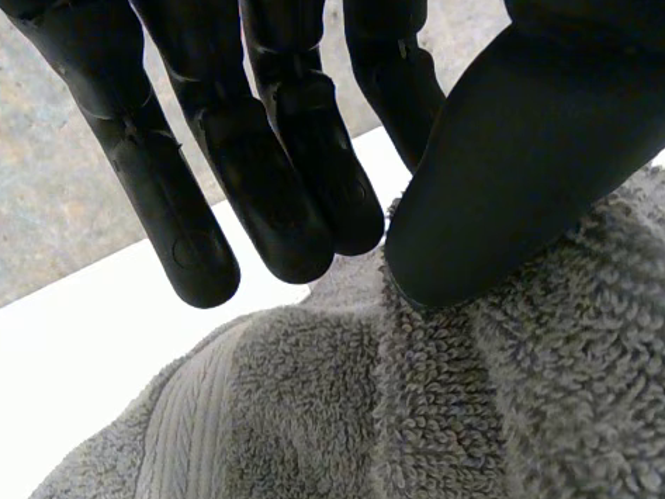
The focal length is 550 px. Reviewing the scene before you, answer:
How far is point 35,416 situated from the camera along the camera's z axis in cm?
41.2

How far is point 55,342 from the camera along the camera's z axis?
0.515 meters

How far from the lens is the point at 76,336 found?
51.3 cm

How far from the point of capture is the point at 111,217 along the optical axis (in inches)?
26.41

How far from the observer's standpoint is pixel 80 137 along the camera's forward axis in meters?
0.640

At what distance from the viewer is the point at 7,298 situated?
2.125ft

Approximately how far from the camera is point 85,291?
0.605m

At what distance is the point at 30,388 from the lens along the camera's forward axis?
0.452 meters
